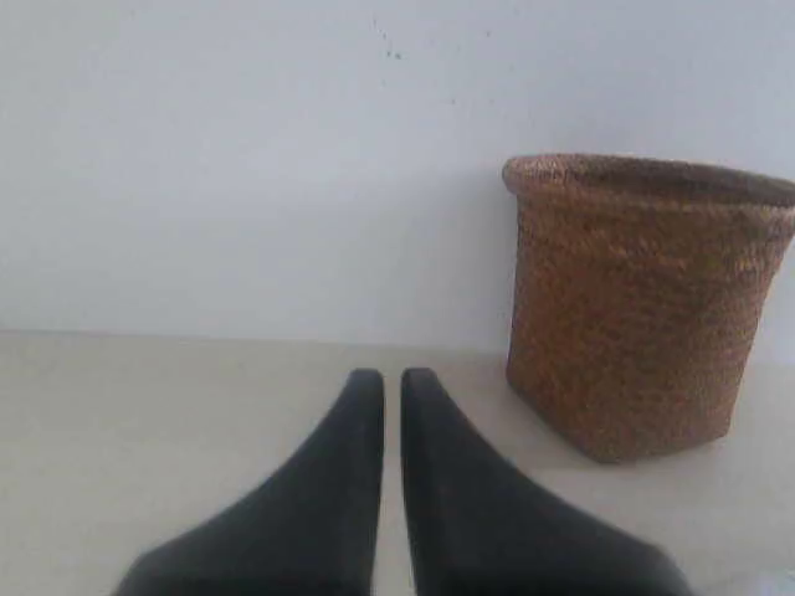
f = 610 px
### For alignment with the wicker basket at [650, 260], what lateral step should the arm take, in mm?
188 millimetres right.

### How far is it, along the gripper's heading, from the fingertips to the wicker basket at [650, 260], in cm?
Approx. 33.1 centimetres.

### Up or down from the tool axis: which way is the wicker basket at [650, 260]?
Down.

